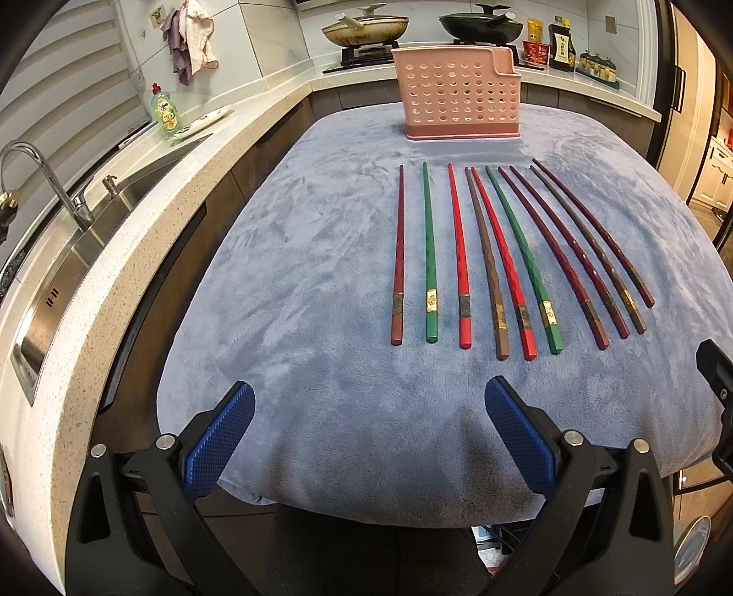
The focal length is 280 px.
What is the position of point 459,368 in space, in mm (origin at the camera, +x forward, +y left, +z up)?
(166, -58, -44)

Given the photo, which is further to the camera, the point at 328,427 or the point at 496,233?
the point at 496,233

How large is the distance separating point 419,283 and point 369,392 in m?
0.09

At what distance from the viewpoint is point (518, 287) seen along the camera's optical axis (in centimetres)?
18.6

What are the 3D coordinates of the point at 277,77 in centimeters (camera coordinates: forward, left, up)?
(70.7, 30.6, 75.1)

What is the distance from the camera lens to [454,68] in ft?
0.89

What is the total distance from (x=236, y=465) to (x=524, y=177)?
39.4 cm

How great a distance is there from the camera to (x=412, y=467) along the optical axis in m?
0.14

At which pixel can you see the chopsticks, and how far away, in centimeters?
[463, 257], 21.5 centimeters

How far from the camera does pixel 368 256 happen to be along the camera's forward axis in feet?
0.78

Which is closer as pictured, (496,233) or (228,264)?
(496,233)

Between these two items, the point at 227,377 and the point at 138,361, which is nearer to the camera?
the point at 227,377

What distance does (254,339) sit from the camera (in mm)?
209

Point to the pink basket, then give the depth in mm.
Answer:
(458, 92), 302 mm

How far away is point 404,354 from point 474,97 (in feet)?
1.20

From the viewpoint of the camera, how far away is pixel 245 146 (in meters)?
0.41

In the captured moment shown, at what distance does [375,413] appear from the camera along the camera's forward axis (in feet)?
0.53

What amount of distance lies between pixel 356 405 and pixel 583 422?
0.482ft

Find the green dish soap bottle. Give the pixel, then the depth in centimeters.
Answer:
[166,113], 59.9 centimeters

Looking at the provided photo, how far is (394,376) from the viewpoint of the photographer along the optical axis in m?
0.17
